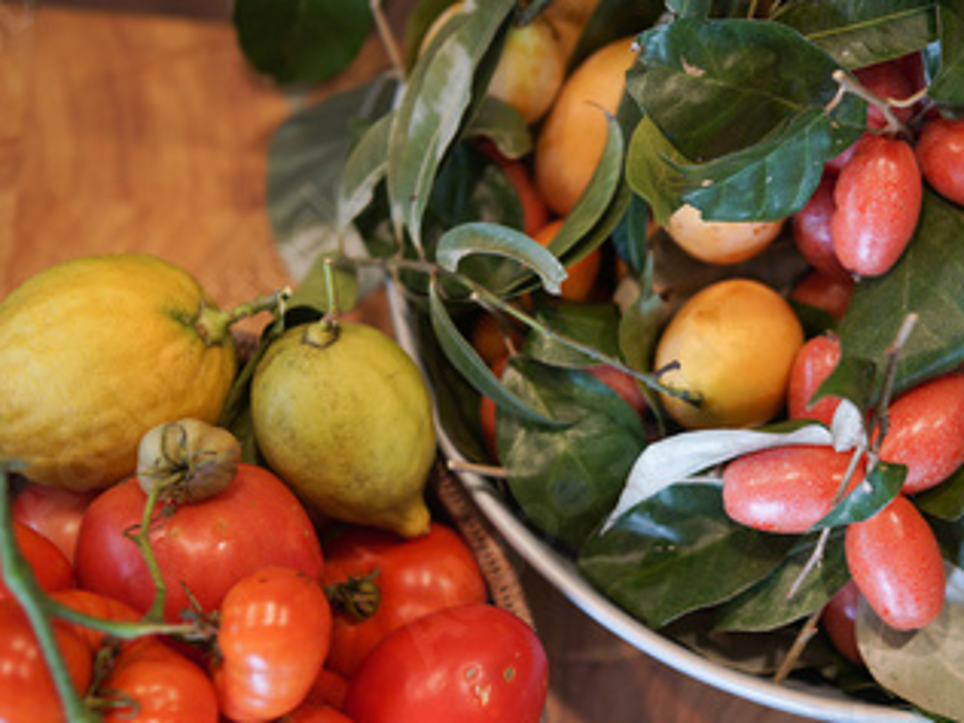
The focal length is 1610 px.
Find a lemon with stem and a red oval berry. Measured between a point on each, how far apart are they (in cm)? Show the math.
Lemon with stem: pixel (96, 367), depth: about 43.0 cm
Red oval berry: pixel (877, 205), depth: about 44.0 cm
Gap across the image: about 21.5 cm
Depth gap = 44.0 - 43.0 = 1.0 cm
Total distance = sqrt(gap across the image^2 + depth gap^2) = sqrt(21.5^2 + 1.0^2) = 21.5 cm
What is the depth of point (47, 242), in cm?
56.0
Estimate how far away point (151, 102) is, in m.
0.582
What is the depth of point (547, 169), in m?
0.519
